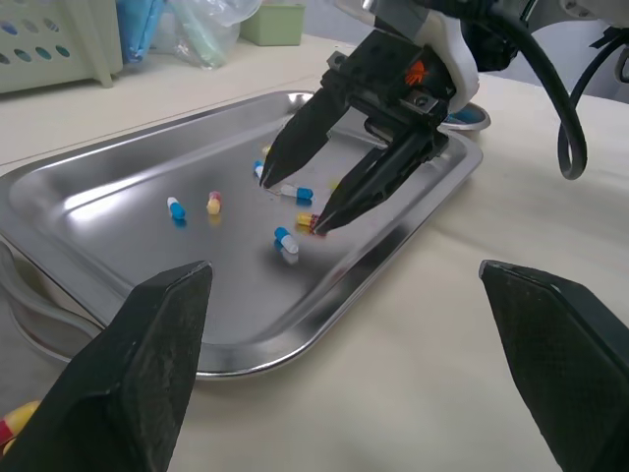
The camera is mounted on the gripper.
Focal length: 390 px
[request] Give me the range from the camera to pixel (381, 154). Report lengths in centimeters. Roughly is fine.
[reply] About 19 cm from the camera.
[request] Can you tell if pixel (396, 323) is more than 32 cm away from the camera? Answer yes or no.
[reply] No
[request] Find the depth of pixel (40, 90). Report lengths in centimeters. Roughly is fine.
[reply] It's roughly 40 cm from the lens.
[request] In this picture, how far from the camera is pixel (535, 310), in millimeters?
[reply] 79 mm, roughly.
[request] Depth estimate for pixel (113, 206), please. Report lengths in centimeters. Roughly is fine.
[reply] Around 24 cm.
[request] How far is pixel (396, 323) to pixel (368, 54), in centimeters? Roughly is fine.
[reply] Around 14 cm, point to point.
